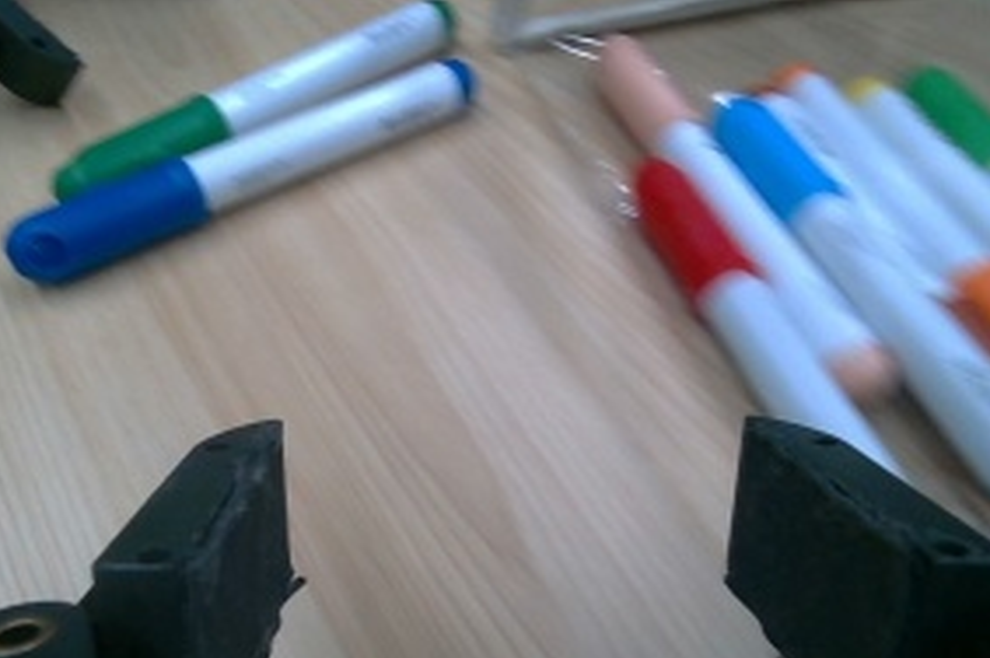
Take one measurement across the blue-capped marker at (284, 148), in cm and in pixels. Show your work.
True size ≈ 13.1 cm
Edge pixels: (14, 262), (469, 71)
Size in pixels = sqrt((469 - 14)^2 + (262 - 71)^2) = 493 px
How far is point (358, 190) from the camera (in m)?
0.21
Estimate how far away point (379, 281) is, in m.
0.19
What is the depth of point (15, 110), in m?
0.22
